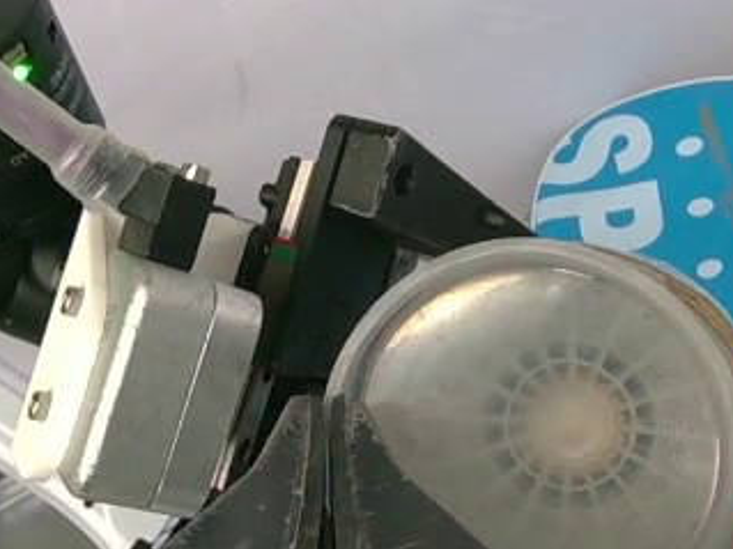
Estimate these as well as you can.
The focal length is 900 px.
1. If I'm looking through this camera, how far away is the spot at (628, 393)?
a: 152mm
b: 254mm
a: 152mm
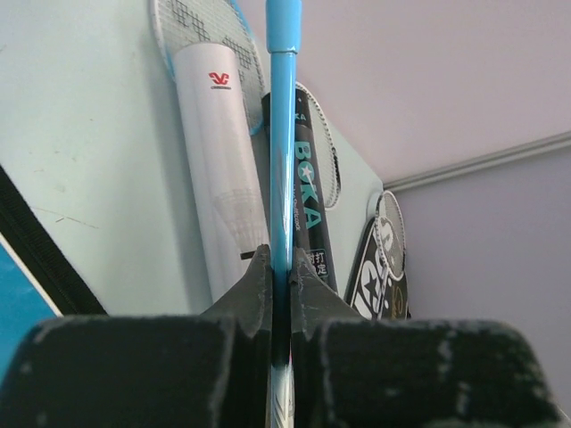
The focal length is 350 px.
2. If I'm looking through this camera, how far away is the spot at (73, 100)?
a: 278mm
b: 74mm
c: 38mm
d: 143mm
a: 278mm
